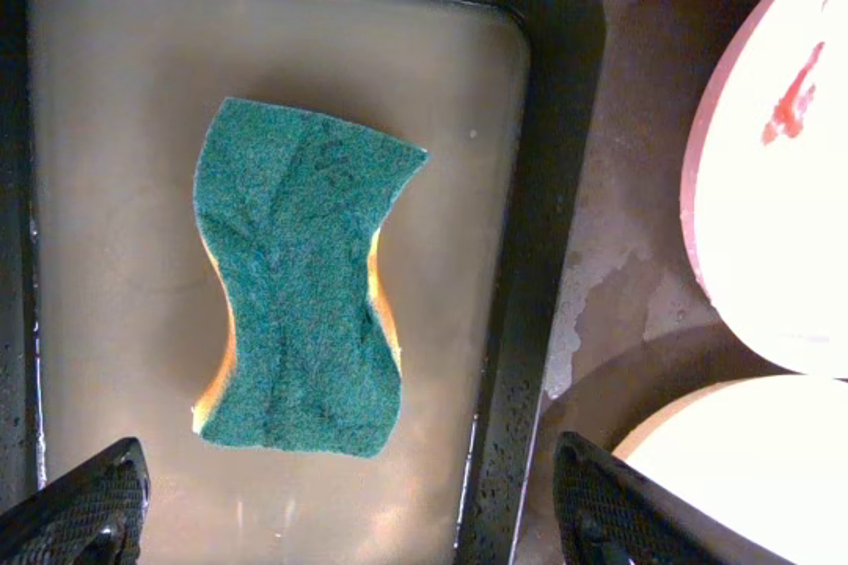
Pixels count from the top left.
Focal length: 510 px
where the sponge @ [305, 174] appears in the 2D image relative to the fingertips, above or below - Above
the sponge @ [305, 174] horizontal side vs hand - Left
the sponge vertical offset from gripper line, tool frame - 32 millimeters up
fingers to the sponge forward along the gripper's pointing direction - 89 millimeters
